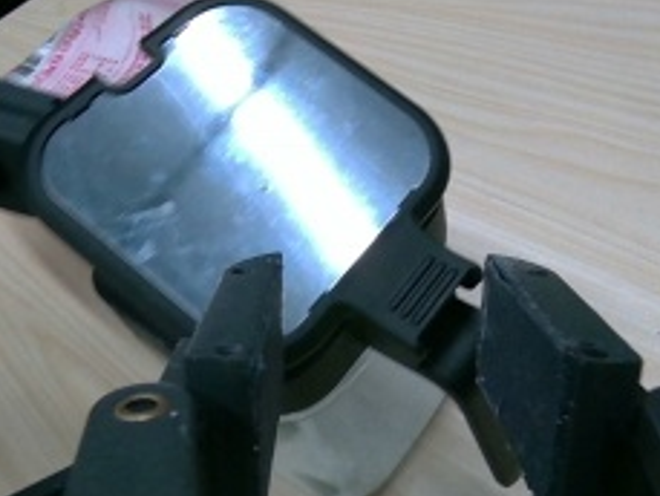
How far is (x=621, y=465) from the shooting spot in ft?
0.237

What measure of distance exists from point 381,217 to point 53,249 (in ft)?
0.731

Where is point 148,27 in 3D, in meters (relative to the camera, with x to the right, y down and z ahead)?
(-0.090, -0.109, 0.312)

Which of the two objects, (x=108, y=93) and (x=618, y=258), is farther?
(x=618, y=258)

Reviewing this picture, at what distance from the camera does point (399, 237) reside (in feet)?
0.410

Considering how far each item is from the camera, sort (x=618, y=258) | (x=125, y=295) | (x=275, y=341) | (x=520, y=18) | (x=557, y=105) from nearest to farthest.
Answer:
(x=275, y=341) → (x=125, y=295) → (x=618, y=258) → (x=557, y=105) → (x=520, y=18)

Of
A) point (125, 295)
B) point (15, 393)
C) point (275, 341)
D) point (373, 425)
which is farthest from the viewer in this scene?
point (15, 393)

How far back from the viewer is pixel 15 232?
31.4 centimetres

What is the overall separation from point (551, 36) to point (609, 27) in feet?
0.086

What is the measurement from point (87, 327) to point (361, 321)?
177 millimetres

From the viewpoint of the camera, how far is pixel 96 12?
348 millimetres

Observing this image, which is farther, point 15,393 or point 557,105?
point 557,105

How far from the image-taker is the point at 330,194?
12.8 cm

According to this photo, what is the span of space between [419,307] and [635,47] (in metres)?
0.237

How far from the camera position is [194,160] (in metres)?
0.131

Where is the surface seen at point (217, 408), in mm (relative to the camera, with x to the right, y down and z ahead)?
(-13, 18, 70)

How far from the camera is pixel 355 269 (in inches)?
4.85

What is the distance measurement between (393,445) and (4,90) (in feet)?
0.468

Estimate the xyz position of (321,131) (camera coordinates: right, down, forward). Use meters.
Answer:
(-0.002, -0.025, 0.133)

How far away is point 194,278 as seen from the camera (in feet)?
0.402

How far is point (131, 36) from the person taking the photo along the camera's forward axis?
0.324m

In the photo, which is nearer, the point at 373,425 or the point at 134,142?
the point at 134,142

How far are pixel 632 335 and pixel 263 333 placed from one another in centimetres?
16.2
